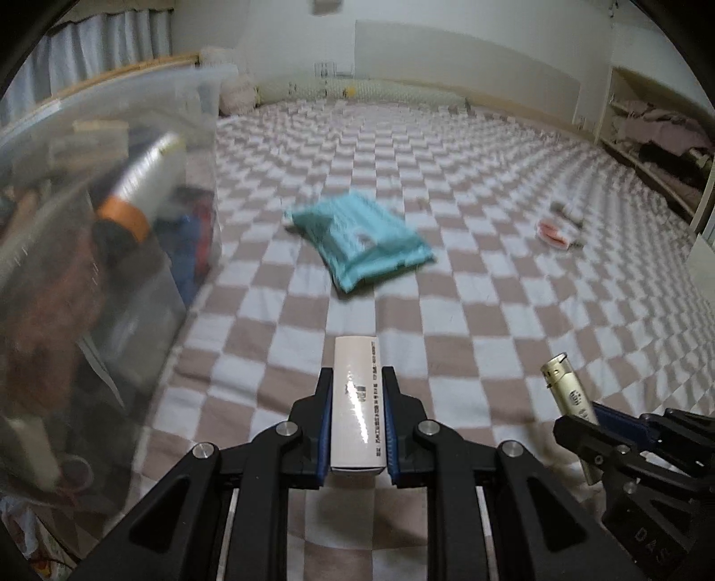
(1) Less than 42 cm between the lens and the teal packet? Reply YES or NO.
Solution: YES
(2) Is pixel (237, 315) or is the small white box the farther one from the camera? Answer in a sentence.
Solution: When pixel (237, 315) and the small white box are compared by camera distance, the farther is pixel (237, 315).
